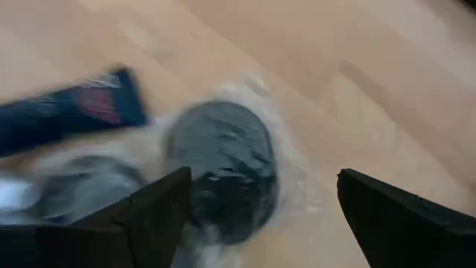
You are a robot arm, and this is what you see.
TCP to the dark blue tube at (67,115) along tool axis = 4.1 centimetres
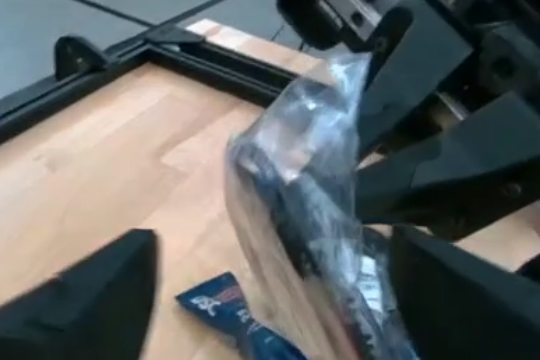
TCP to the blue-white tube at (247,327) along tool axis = 11.9 centimetres
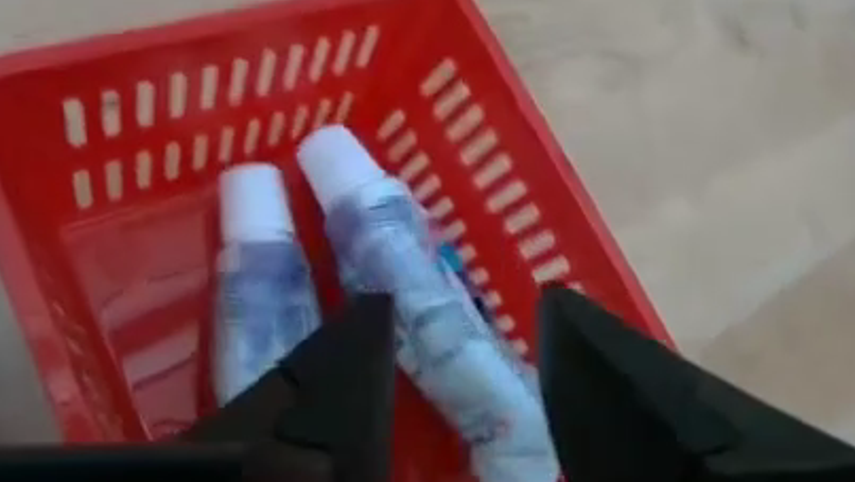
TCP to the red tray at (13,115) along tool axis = 2.4 centimetres
